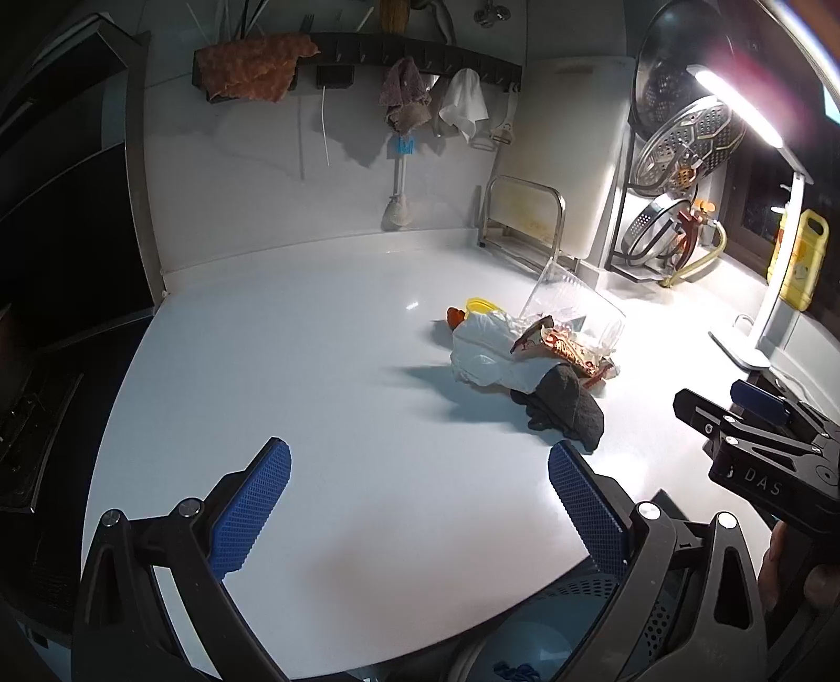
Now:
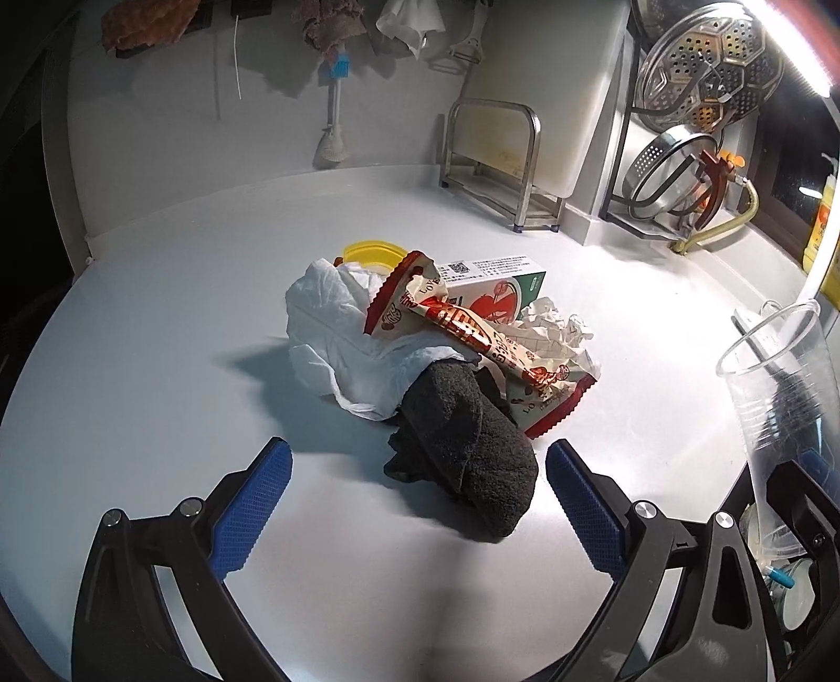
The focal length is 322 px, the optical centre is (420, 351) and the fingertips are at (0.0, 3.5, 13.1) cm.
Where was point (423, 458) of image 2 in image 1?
[551, 414]
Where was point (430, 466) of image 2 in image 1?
[555, 417]
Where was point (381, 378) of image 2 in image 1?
[523, 375]
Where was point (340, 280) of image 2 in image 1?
[489, 319]
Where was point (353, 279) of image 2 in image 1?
[496, 317]
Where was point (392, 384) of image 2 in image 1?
[531, 377]
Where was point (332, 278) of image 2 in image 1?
[485, 318]
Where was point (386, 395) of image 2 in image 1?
[526, 383]
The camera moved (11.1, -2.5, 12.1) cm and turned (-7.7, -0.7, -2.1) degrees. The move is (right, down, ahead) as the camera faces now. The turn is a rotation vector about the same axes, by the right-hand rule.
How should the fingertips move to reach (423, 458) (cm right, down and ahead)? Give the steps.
Match in image 1: (551, 414)
Lens distortion: too large to triangulate
Estimated depth ≈ 14.1 cm
Right of the camera ≈ 0.2 cm
Down from the camera ≈ 4.9 cm
From the fingertips = (right, down, depth) - fingertips = (0.2, 4.9, 14.1) - (0.0, 3.5, 13.1) = (0.2, 1.4, 1.0) cm
Would closing now pinch that exact spot? maybe
